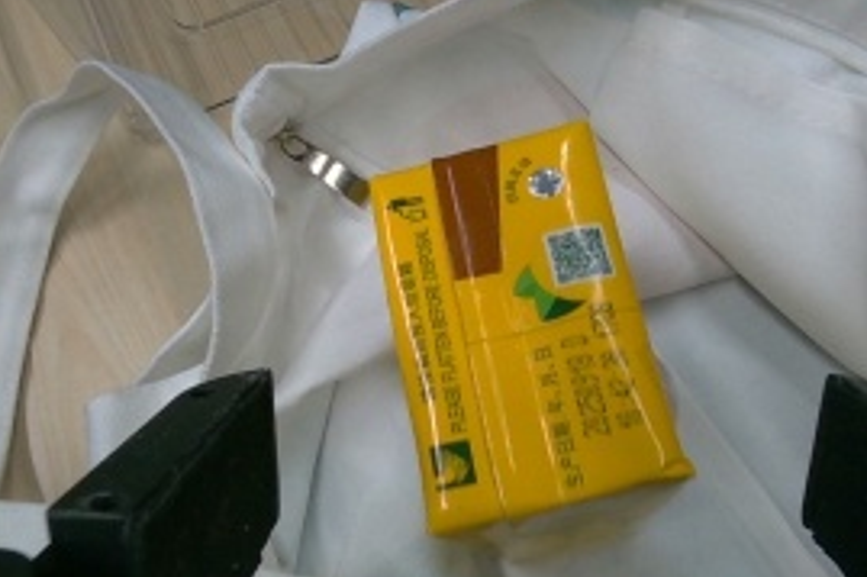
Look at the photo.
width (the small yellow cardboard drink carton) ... 3.9 centimetres.
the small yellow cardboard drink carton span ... 6.2 centimetres.
